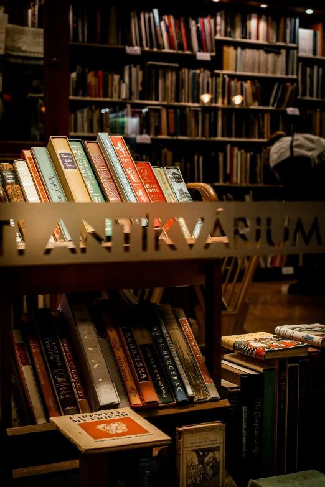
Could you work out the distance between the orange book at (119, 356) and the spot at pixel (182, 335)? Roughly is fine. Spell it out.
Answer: Fifteen centimetres.
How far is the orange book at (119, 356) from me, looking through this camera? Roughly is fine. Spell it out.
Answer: One hundred sixty-seven centimetres.
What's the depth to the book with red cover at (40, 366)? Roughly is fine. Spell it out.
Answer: One hundred sixty-four centimetres.
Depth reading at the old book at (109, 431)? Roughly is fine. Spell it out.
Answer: One hundred forty-six centimetres.
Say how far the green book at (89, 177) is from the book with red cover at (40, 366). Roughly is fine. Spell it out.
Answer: Thirty-six centimetres.
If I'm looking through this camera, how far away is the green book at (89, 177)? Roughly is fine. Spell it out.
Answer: One hundred sixty-five centimetres.
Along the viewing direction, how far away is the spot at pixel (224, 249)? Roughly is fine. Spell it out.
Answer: One hundred thirty-three centimetres.
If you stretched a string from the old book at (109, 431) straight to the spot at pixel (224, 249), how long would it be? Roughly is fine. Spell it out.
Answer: Thirty-seven centimetres.
